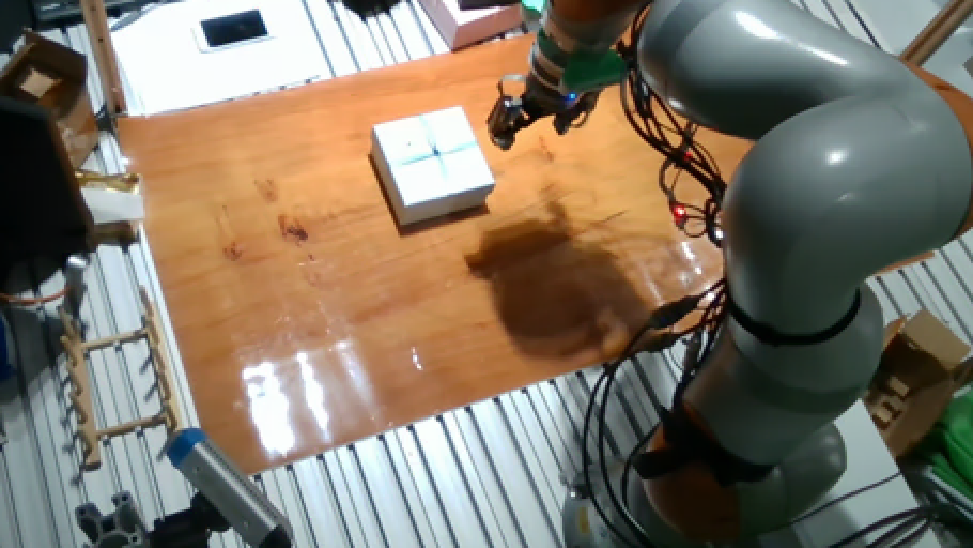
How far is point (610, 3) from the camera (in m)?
1.009
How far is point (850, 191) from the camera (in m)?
0.690
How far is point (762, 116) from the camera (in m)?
0.834
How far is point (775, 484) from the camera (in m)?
0.923
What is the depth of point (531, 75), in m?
1.214
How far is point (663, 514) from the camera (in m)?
0.970
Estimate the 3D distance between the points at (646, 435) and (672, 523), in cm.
8.9
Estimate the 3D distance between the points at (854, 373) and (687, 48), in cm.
31.1
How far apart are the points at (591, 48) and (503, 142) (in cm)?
24.3
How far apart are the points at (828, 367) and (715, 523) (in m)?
0.220
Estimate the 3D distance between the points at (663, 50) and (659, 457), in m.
0.398
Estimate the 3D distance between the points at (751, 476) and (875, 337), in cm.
17.9
